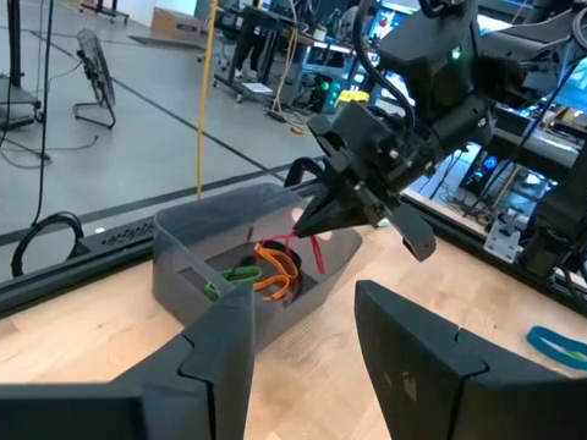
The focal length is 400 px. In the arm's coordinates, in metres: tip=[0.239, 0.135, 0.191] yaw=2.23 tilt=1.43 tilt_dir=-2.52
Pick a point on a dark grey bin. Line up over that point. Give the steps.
Dark grey bin: pixel (202, 226)
Where the gripper would land: below the image
Error right in the image ~ -0.036 m
Error up in the image ~ 0.276 m
Image right, in the arm's axes = (cos(yaw), sin(yaw)) = (cos(2.23), sin(2.23)) = (-0.612, 0.790)
Image up, in the arm's axes = (-sin(yaw), cos(yaw)) = (-0.790, -0.612)
Move = error right * image right + error up * image up = -0.036 * (-0.612, 0.790) + 0.276 * (-0.790, -0.612) = (-0.196, -0.197) m
New position = tip + move = (0.239, 0.135) + (-0.196, -0.197) = (0.043, -0.062) m
Length of the move = sqrt((-0.196)**2 + (-0.197)**2) = 0.278 m
Lined up already (within 0.02 m)? 0.278 >= 0.02, so no
